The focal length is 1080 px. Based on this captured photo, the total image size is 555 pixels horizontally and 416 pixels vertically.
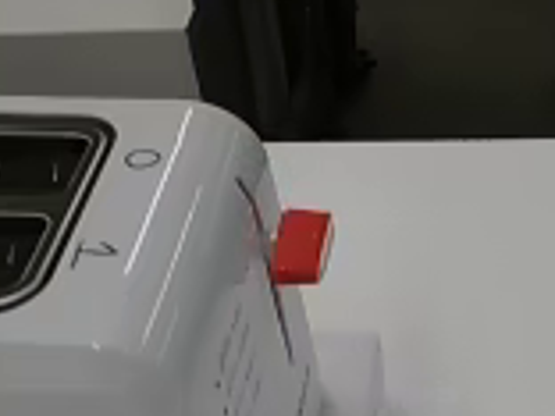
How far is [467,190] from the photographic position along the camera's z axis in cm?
73.6

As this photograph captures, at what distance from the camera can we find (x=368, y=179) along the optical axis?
76.1cm

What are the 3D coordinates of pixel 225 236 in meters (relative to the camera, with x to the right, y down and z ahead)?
(-0.019, 0.011, 0.400)

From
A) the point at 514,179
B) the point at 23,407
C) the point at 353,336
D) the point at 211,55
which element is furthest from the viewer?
the point at 211,55

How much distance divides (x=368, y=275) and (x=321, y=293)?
32mm

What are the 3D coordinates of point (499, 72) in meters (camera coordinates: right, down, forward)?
(0.467, -0.285, 2.264)

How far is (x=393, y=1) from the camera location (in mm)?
2539

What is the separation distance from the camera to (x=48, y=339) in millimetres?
346

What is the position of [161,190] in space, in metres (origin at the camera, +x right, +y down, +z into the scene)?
(-0.042, -0.006, 0.398)

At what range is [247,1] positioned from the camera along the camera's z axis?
1.589 m

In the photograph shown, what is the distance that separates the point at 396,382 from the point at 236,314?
23.4 centimetres

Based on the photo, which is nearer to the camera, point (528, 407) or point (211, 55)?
point (528, 407)

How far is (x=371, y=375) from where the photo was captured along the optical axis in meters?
0.550

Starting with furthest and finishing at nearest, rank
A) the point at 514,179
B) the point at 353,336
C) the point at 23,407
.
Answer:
the point at 514,179
the point at 353,336
the point at 23,407

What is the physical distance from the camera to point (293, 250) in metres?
0.425

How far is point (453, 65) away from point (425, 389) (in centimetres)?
177.4

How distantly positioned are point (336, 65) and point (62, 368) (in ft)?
6.304

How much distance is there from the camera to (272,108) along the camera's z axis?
1787mm

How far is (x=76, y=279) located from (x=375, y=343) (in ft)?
0.784

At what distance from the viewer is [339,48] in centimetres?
220.8

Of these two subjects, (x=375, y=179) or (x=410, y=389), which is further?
(x=375, y=179)

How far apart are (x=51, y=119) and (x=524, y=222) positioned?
367mm

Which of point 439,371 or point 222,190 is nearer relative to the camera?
point 222,190
